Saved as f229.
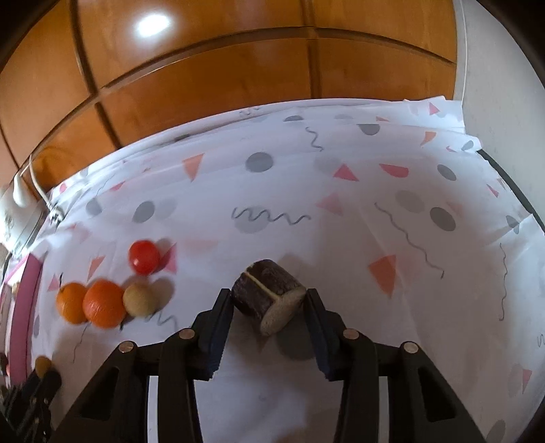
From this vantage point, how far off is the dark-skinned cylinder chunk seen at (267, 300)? 0.097 m
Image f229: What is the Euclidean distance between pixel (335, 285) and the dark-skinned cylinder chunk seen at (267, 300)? 0.052 m
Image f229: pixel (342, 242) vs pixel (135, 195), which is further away pixel (135, 195)
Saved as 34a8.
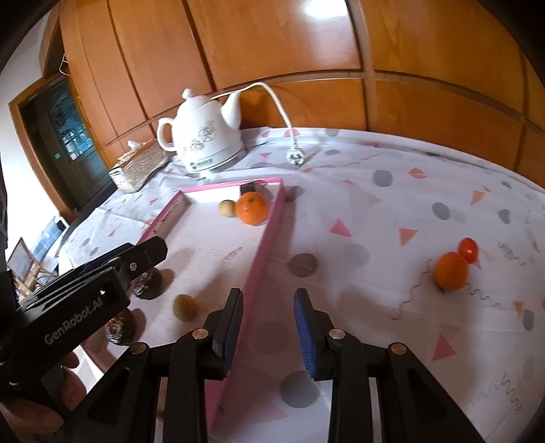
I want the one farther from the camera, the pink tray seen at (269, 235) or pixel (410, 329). the pink tray seen at (269, 235)
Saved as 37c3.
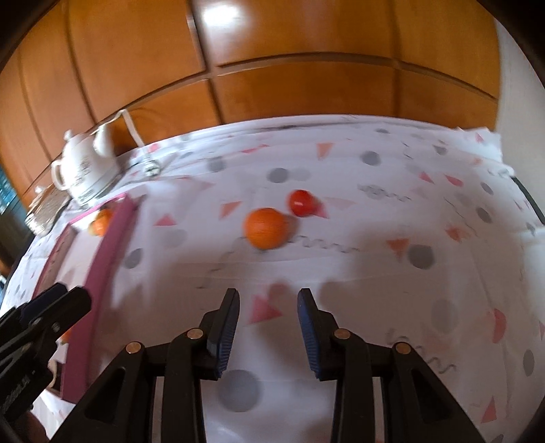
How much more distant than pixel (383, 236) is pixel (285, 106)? 0.184 m
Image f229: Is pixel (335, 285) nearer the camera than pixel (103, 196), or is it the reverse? pixel (335, 285)
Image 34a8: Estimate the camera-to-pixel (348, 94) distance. 0.323 m
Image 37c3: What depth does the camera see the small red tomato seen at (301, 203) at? 0.207 m
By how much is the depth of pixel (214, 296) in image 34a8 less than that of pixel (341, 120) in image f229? 0.063 m
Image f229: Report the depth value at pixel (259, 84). 0.275 m
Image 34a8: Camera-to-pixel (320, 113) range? 0.385 m
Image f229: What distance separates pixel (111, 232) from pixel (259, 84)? 0.305 m
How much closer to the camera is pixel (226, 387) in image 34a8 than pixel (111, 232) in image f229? 0.057 m
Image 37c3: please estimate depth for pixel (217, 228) 0.223 m
